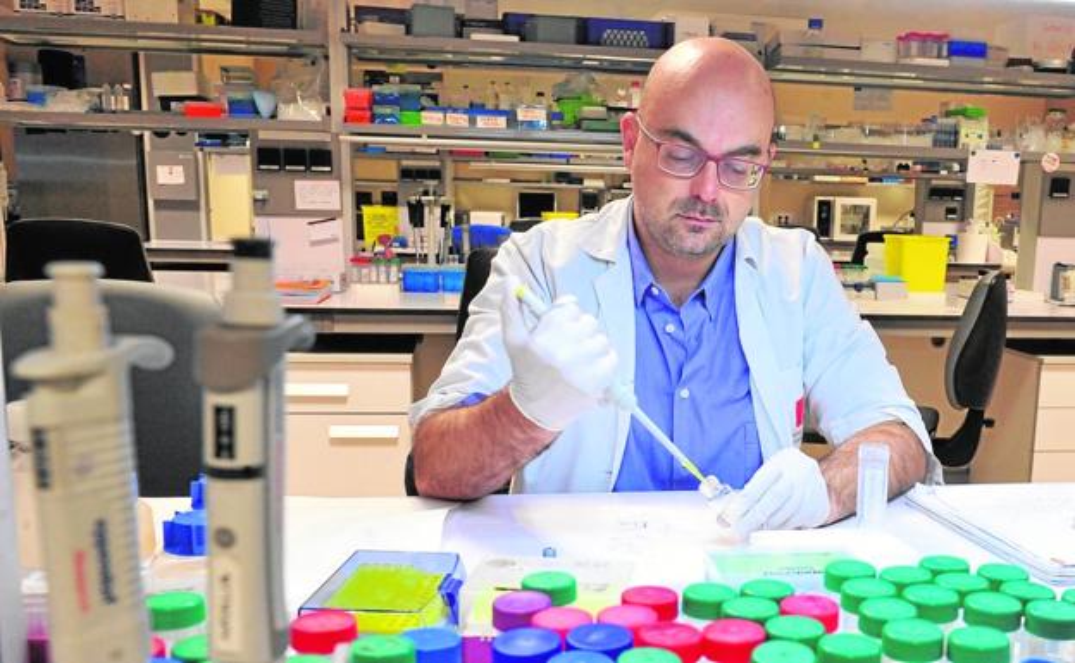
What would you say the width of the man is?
0.50 m
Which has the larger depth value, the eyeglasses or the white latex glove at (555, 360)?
The eyeglasses
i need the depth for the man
1.36 m
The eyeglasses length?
0.14 m
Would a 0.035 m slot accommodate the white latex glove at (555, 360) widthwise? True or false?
False
